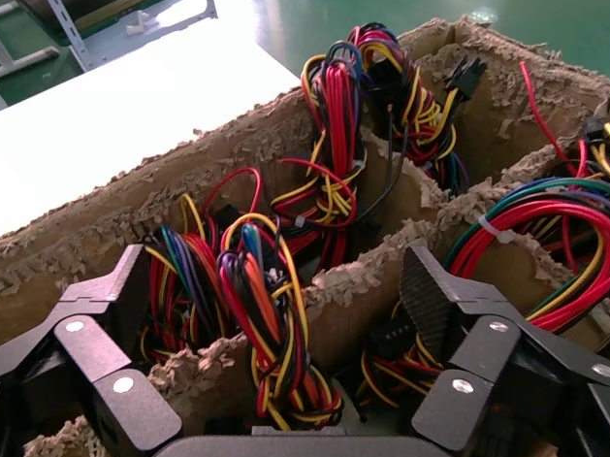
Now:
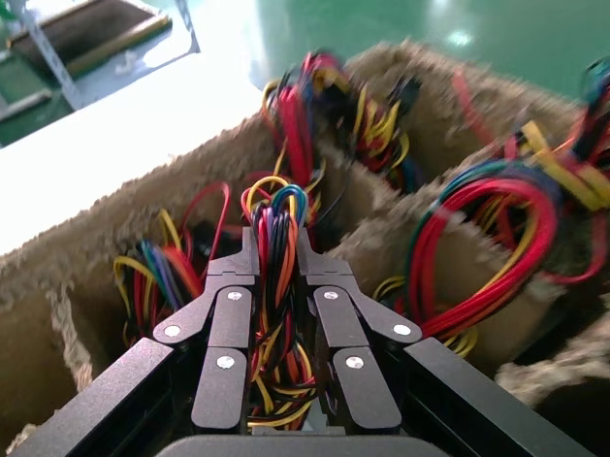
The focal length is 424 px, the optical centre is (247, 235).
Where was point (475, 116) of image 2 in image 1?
[538, 109]
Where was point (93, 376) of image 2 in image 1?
hidden
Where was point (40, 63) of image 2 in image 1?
[48, 16]
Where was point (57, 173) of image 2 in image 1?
[64, 136]
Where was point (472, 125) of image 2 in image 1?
[533, 118]
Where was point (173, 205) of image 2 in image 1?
[196, 187]
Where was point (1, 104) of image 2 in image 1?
[6, 58]
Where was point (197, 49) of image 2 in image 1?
[213, 12]
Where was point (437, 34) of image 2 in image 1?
[464, 10]
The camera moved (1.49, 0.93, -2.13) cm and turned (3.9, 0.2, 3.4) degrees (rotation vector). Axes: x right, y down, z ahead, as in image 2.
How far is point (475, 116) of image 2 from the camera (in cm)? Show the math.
Same point in image 1: (538, 109)
Lens distortion: small
Corrected for the turn = (538, 109) rotated by (-3.9, -0.2, -3.4) degrees = (523, 124)
Parallax in x = 523 - 475 = 48 px
Pixels from centre = 523 - 247 = 276 px
Depth = (focal length * move right - pixels from centre * move ahead) / parallax = (424 * 1.49 - 276 * (-2.13)) / 48 = (631.76 - (-587.88)) / 48 = 1219.64 / 48 = 25.4 cm
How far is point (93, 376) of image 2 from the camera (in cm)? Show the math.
Same point in image 1: hidden, so can't triangulate
Estimated depth ≈ 19.7 cm
